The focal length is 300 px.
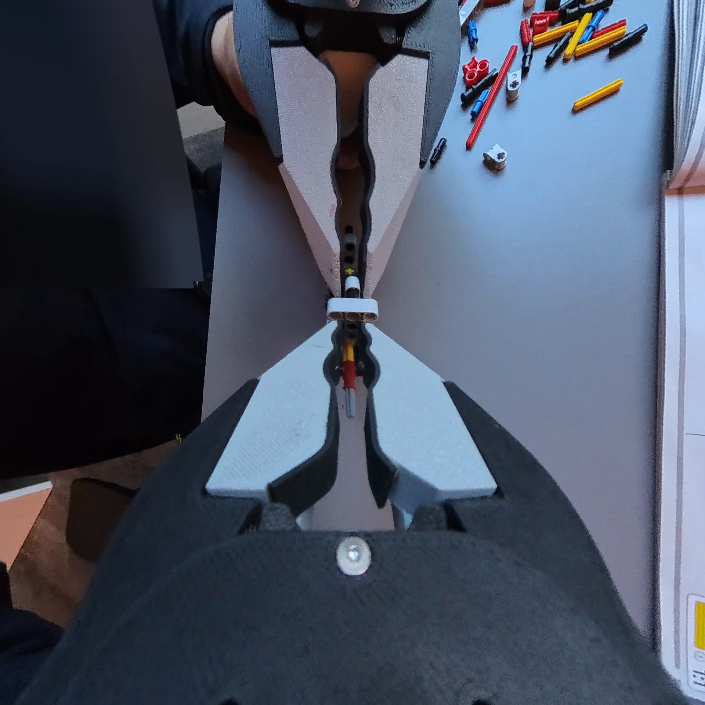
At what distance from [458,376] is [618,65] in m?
0.203

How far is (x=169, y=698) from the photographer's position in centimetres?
3.6

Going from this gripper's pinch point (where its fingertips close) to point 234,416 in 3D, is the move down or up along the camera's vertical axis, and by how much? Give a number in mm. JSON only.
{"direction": "down", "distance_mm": 32}

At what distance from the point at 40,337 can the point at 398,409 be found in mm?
300

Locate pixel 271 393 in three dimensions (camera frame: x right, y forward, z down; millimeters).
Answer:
(-25, 90, 12)

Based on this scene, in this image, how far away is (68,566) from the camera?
1554 millimetres

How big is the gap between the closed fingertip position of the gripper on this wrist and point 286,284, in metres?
0.125

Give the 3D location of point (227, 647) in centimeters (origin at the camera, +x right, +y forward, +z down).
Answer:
(-1.7, 4.0, 4.0)

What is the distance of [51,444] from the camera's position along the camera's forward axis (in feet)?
0.920

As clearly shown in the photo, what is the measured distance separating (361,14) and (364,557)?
17.8cm

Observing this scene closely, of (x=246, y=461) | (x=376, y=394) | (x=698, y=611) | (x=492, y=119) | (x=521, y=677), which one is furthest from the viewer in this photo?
(x=492, y=119)

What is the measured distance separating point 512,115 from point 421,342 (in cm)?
15.9

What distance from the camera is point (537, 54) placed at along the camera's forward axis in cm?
18.8

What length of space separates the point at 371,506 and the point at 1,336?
0.971ft

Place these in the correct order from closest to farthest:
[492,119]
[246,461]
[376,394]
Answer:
[246,461] < [376,394] < [492,119]

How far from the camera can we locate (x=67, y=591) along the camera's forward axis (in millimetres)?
1552

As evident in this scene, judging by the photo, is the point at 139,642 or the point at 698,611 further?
the point at 698,611

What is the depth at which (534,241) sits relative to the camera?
185 millimetres

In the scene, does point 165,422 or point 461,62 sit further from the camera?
point 165,422

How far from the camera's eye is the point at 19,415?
23.7cm

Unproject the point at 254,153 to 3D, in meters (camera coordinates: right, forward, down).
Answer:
(-0.090, 0.272, -0.183)

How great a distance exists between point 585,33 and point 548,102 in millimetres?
36

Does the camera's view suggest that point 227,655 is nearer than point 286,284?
Yes

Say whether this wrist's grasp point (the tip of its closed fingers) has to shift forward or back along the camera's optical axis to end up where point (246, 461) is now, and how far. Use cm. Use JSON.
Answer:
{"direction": "back", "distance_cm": 8.3}

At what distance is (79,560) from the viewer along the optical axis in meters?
1.513

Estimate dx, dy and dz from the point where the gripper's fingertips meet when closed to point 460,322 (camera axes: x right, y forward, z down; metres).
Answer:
(0.074, 0.048, -0.006)

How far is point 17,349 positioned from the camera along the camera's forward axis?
0.222 meters
